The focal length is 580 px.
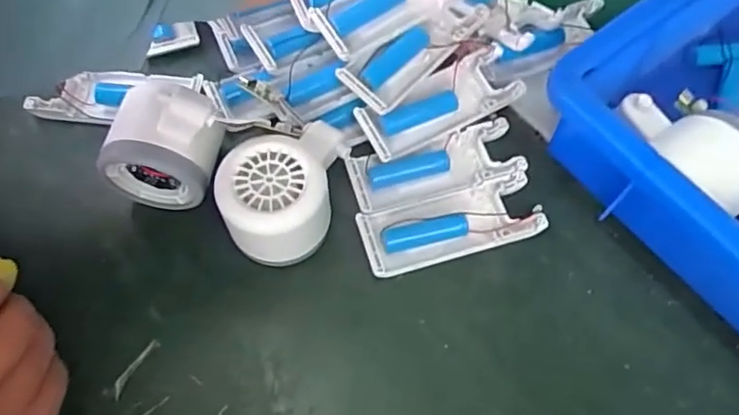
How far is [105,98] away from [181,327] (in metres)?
0.160

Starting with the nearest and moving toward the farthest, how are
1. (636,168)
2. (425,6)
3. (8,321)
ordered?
(8,321) → (636,168) → (425,6)

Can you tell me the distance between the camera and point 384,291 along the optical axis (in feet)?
1.095

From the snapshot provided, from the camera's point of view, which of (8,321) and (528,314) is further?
(528,314)

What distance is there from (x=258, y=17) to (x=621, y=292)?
0.282 meters

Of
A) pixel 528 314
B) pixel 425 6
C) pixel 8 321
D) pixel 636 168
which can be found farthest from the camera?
pixel 425 6

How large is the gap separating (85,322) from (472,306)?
21.6cm

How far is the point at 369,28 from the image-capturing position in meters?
0.359

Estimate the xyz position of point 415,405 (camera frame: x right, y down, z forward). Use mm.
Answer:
(24, 105, 309)

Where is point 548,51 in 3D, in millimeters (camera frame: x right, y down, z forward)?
(120, -105, 393)

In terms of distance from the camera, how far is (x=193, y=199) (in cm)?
34.4

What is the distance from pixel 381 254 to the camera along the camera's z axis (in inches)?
13.21

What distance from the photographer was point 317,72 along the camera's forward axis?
1.217 ft

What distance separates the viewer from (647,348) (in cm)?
32.1

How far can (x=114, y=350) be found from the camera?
12.46 inches

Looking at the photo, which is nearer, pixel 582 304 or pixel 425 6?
pixel 582 304

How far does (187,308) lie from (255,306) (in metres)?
0.038

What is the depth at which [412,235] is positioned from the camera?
33.7 cm

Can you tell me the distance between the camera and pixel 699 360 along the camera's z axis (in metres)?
0.316

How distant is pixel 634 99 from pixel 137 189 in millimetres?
288

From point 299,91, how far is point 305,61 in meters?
0.024

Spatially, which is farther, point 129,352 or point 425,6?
point 425,6

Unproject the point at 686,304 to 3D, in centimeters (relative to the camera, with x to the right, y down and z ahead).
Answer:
(17.9, 5.5, 33.0)
